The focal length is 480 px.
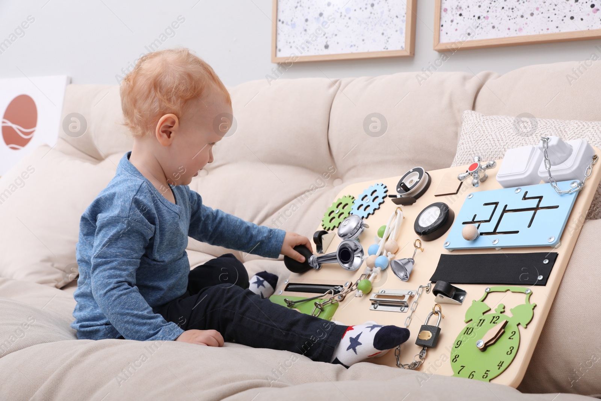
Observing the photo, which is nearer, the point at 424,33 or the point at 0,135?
the point at 424,33

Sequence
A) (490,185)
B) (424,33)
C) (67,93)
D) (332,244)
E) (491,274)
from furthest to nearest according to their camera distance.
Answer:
(67,93), (424,33), (332,244), (490,185), (491,274)

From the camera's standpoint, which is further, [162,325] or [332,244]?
[332,244]

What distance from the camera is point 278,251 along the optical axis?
3.60ft

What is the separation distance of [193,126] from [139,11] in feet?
4.83

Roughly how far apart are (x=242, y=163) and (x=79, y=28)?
142 centimetres

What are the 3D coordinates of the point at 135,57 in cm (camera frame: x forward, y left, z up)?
(212, 73, 64)

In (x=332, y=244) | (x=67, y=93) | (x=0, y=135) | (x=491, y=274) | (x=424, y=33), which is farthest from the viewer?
(x=0, y=135)

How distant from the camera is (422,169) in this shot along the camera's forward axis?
39.6 inches

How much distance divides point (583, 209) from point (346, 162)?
647 mm

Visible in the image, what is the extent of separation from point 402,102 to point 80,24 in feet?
5.84

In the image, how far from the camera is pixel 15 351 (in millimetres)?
667

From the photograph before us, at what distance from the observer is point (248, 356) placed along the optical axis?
67cm

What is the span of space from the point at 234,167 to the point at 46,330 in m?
0.74

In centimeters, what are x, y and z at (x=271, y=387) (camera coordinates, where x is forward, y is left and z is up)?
(54, 3, -21)

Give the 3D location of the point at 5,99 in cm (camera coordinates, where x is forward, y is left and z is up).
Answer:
(238, 148, 51)

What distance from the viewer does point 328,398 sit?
1.52 feet

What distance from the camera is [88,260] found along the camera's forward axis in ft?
2.86

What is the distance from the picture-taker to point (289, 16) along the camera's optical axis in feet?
5.58

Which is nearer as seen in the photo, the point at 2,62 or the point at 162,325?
the point at 162,325

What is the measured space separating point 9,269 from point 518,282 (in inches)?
47.9

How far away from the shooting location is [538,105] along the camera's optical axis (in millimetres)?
1021

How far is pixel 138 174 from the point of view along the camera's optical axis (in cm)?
88
